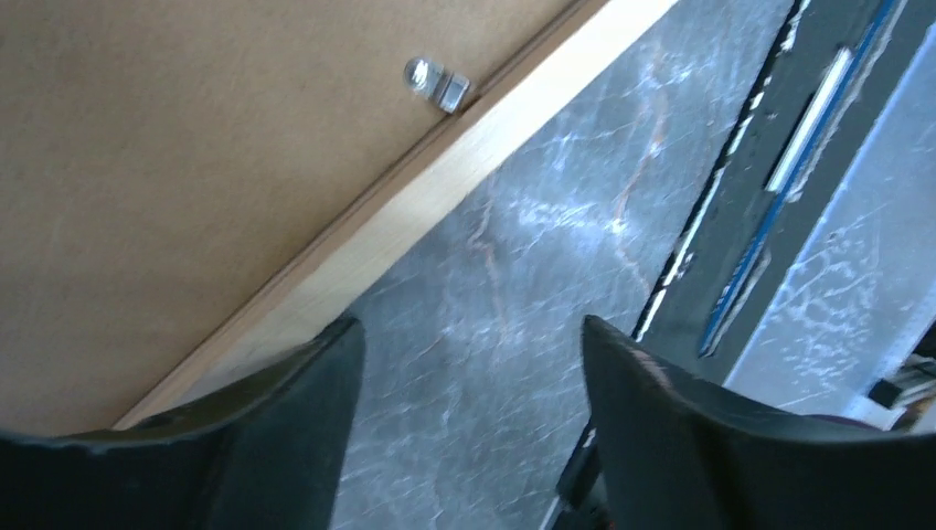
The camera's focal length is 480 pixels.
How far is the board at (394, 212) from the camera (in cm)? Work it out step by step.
Actual size ≈ 1.8 cm
Edges: (373, 189), (418, 237)
Size in the image = √((418 - 373)² + (237 - 189)²) = 66 px
Distance from the camera = focal length × actual size / size in the image = 480 × 1.8 / 66 = 13.1 cm
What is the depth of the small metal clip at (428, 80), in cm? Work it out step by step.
Actual size ≈ 1.7 cm
Edges: (404, 69), (463, 98)
Size in the image = √((463 - 404)² + (98 - 69)²) = 66 px
Distance from the camera = focal length × actual size / size in the image = 480 × 1.7 / 66 = 12.4 cm
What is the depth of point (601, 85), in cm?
15.7
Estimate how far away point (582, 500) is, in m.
0.280
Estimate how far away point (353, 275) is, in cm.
12.7
